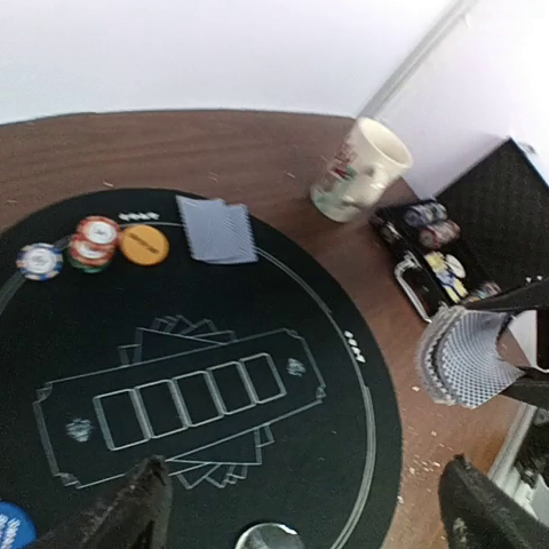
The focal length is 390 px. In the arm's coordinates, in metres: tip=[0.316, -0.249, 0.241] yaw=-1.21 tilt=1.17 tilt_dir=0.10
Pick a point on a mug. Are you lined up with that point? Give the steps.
Mug: at (373, 157)
Going straight down, the gripper lands at: (154, 511)
Offset right in the picture ≈ 0.158 m
Offset up in the picture ≈ 0.403 m
Picture right, in the arm's axes = (cos(yaw), sin(yaw)) = (cos(-1.21), sin(-1.21)) = (0.353, -0.936)
Picture up, in the arm's axes = (-sin(yaw), cos(yaw)) = (0.936, 0.353)
Move = offset right · picture right + offset up · picture up = 0.158 · (0.353, -0.936) + 0.403 · (0.936, 0.353) = (0.433, -0.006) m
Goal = tip + move = (0.316, -0.249) + (0.433, -0.006) = (0.749, -0.255) m
Distance to move = √(0.433² + (-0.006)²) = 0.433 m
Lined up (within 0.02 m)? 0.433 ≥ 0.02, so no
